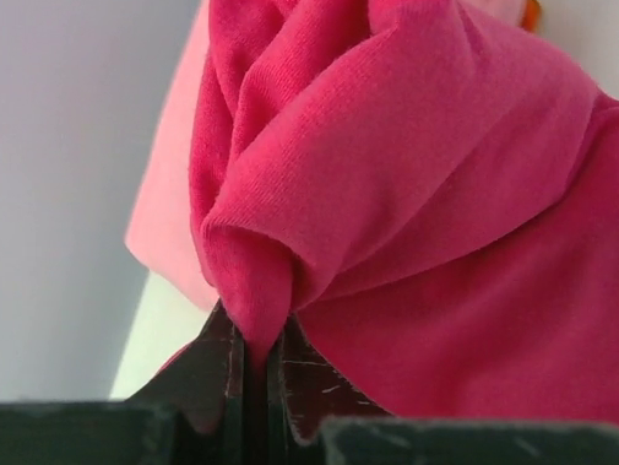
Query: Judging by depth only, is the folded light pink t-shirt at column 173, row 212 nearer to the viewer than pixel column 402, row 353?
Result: No
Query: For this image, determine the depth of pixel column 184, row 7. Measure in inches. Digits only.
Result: 17.1
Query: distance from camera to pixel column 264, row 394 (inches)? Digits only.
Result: 3.3
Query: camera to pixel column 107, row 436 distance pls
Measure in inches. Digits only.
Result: 1.2
